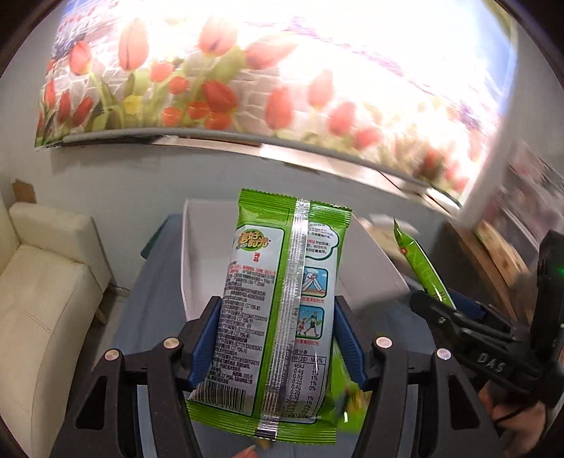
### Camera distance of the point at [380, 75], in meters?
Approximately 0.334 m

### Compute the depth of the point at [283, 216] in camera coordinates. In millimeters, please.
Approximately 128 mm

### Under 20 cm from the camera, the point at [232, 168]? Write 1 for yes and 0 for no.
0

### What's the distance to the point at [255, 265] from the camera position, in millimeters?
Approximately 111 mm

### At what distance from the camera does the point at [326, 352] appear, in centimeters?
Approximately 9.2 cm

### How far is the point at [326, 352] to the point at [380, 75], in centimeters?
Approximately 53.3 cm

